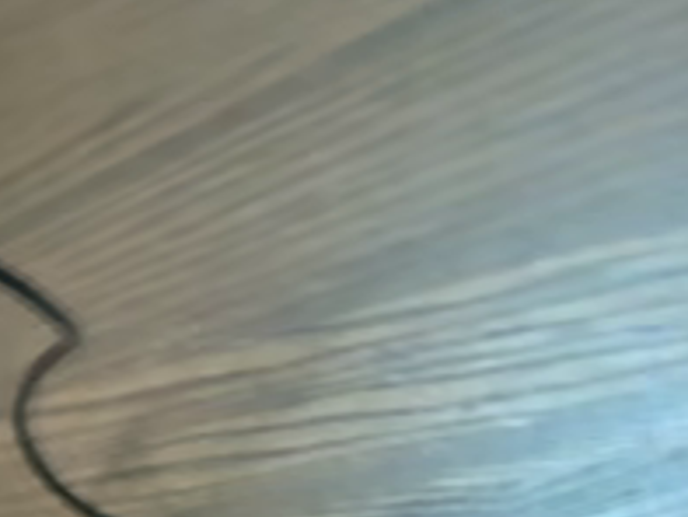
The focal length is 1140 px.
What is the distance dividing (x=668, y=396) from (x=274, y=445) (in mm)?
139

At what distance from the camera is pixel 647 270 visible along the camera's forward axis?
400mm

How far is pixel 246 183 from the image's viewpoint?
45.9cm

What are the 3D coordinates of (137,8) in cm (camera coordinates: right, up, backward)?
(-9.3, 11.2, -50.1)

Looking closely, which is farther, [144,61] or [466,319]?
[144,61]

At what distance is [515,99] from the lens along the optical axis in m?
0.43

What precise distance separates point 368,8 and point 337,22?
0.01 m

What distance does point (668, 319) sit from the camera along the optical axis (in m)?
0.39

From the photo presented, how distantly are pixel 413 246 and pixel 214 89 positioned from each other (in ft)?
0.38

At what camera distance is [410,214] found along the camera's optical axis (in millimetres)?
433

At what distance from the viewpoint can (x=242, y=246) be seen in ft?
1.48

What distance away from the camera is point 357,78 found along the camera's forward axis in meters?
0.46

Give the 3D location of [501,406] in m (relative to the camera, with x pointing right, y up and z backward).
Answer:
(0.053, -0.052, -0.403)

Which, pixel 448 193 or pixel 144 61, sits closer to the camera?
pixel 448 193

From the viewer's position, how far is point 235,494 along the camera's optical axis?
1.391ft

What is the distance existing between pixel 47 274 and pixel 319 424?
0.467 ft

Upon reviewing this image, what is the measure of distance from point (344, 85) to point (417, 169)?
0.05 metres

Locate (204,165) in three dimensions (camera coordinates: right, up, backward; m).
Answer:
(-0.059, 0.038, -0.468)

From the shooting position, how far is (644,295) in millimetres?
398
